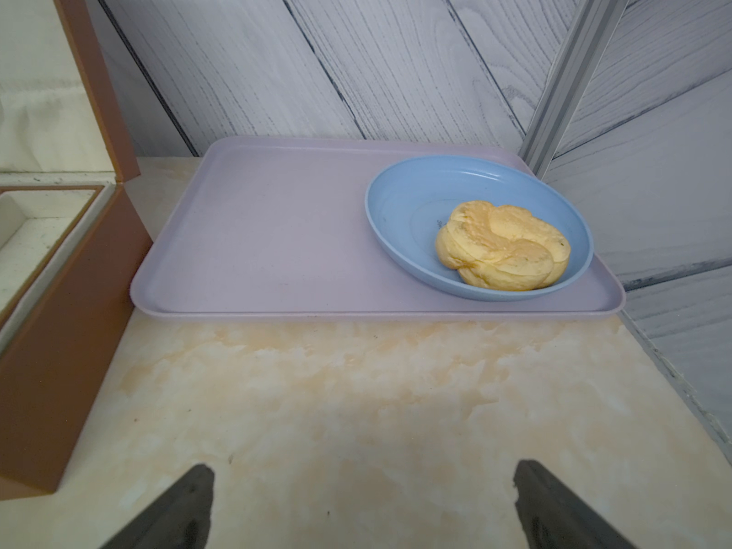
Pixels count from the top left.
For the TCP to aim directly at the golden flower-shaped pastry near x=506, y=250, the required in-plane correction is 10.1 cm to the right and 1.5 cm up.
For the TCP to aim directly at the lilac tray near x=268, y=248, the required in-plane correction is 8.0 cm to the left and 0.5 cm up.
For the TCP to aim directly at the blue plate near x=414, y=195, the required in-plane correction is 5.0 cm to the right and 3.1 cm up.
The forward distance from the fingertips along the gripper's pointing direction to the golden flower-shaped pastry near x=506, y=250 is 14.7 cm.
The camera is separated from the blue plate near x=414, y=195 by 30.9 cm.
